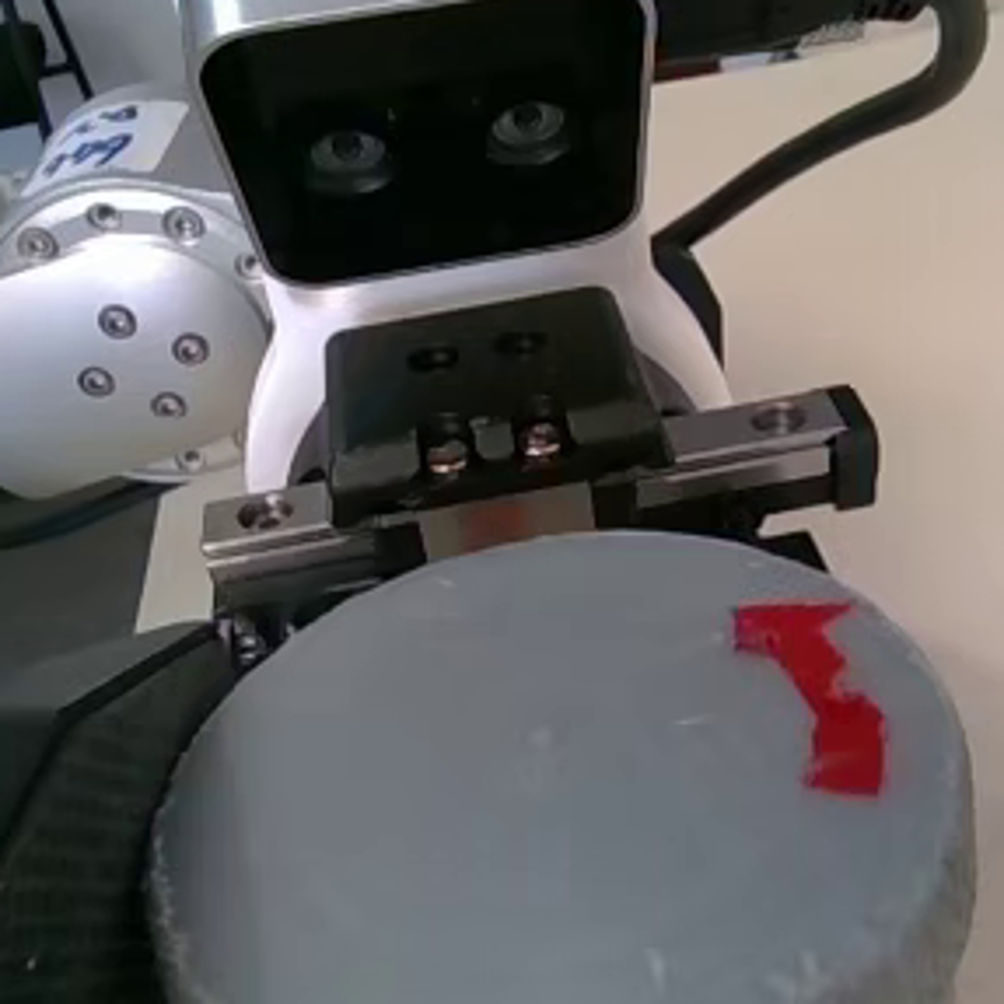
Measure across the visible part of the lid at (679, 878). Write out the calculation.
True size ≈ 4.4 cm
Edges: (155, 878), (970, 878)
Apparent size = 970 − 155 = 815 px
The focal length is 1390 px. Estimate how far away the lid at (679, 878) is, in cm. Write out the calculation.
Depth = focal length × true size ÷ apparent size = 1390 × 4.4 ÷ 815 = 7.5 cm
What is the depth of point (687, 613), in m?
0.091
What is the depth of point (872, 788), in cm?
7.6
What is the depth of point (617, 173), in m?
0.154
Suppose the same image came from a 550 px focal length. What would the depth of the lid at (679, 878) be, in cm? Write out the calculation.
Depth = focal length × true size ÷ apparent size = 550 × 4.4 ÷ 815 = 3.0 cm
